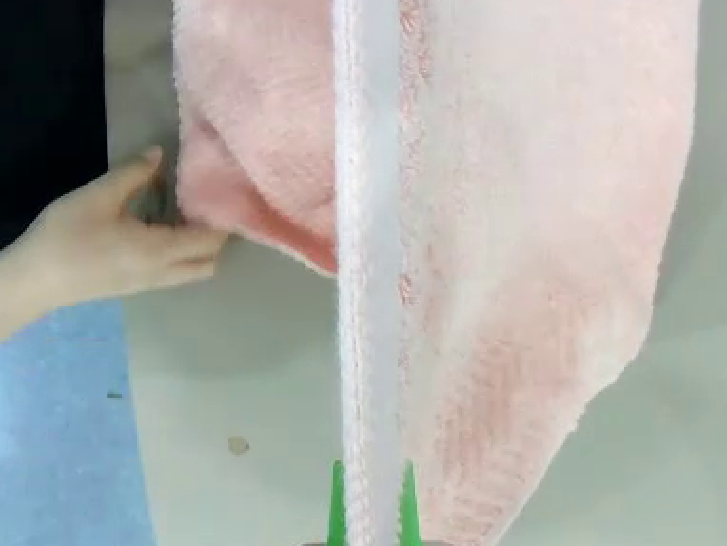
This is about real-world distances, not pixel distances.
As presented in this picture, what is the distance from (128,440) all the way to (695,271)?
5.103ft

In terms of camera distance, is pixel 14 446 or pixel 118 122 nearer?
pixel 118 122

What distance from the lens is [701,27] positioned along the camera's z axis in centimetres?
40.9

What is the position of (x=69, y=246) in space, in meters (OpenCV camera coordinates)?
(-0.195, -0.020, 0.432)

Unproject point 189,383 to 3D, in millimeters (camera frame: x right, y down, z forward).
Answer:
(-148, 92, 567)

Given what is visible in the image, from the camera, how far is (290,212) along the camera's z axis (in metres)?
0.480

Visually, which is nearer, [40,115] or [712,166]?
[712,166]

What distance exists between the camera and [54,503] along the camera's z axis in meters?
1.807

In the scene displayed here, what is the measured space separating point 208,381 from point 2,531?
72.75 inches

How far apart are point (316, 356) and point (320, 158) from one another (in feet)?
0.517

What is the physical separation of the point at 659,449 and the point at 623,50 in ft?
0.951

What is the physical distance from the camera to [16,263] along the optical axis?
0.416m

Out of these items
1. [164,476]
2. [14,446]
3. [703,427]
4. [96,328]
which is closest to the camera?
[703,427]

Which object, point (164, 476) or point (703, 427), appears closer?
point (703, 427)

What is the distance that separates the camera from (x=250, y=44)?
1.505ft

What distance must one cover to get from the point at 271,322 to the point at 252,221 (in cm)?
9.0

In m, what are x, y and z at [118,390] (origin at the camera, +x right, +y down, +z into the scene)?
(-0.619, 0.292, 1.653)

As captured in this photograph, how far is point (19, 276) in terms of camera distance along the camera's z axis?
416 mm

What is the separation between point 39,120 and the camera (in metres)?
0.479

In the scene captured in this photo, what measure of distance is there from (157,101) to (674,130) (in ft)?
1.256

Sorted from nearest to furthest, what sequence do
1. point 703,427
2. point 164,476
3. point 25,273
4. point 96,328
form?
point 25,273 → point 703,427 → point 164,476 → point 96,328

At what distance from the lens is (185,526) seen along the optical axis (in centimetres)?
60.1

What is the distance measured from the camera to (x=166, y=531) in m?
0.608
